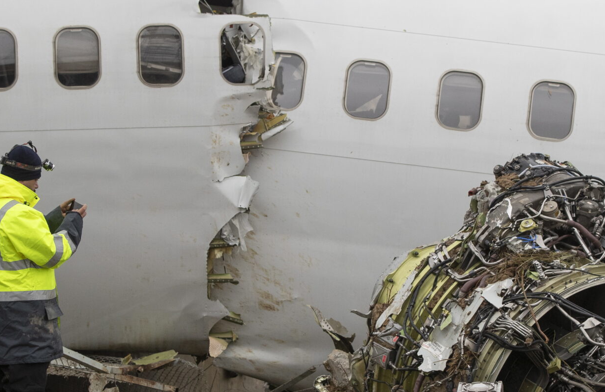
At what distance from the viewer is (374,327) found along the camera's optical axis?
52.4ft

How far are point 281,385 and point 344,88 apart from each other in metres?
2.89

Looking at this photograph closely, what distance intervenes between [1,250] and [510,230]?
3.96 meters

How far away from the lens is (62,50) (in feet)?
56.8

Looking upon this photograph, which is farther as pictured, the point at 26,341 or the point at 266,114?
the point at 266,114

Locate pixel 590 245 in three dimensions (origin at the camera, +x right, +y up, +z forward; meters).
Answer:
(2.08, -0.36, 15.34)

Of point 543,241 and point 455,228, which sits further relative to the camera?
point 455,228

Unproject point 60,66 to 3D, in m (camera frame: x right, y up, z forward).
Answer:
(-1.96, 1.04, 17.31)

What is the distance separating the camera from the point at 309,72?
17.9m

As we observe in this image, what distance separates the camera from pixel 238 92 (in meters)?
17.4

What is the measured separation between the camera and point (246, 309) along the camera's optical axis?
18.4 meters

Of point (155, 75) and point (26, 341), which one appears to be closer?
point (26, 341)

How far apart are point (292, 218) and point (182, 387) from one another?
2108 mm

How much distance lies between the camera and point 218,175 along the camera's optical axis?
57.4ft

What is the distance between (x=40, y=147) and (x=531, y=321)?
517 cm

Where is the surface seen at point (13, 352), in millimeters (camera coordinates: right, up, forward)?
(-1800, -976, 13340)

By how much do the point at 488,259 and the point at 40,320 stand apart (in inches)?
138

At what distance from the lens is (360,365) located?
16333 mm

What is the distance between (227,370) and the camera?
18949 millimetres

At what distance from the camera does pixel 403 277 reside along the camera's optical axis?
1633 cm

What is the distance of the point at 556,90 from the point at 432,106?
3.56ft
